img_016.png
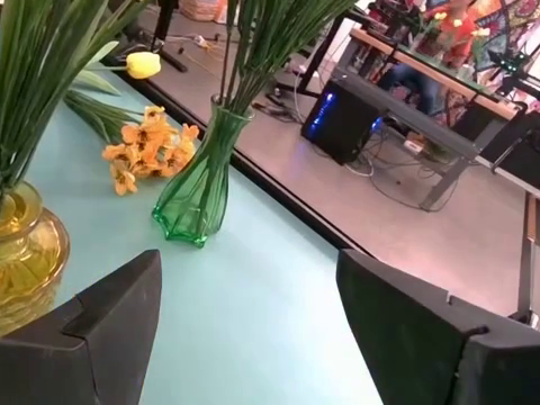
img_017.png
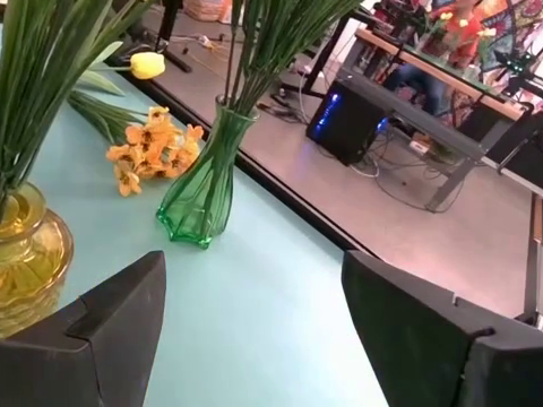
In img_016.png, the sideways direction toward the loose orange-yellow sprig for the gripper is left.
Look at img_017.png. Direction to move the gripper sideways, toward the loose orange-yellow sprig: left.
